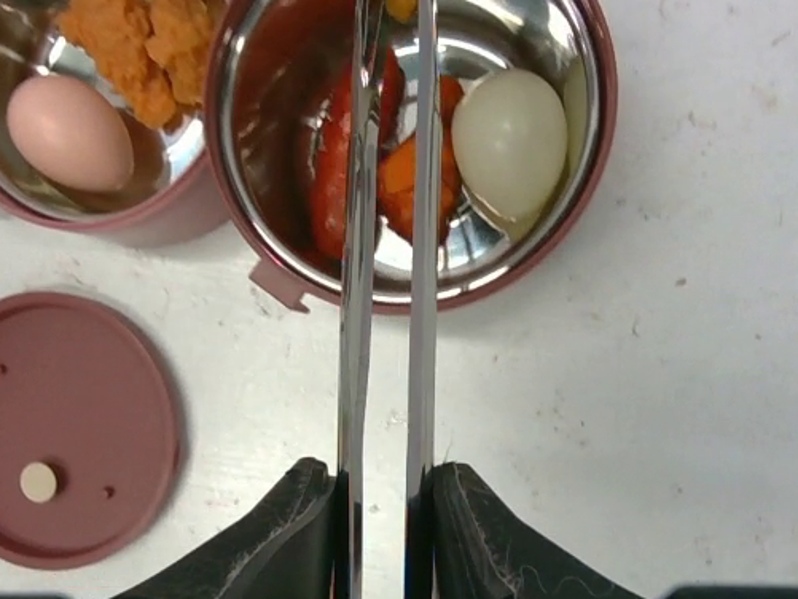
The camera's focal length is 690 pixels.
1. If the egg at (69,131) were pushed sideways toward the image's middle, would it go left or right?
right
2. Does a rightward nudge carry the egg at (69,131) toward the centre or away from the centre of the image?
toward the centre
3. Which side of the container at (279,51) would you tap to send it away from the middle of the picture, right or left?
right
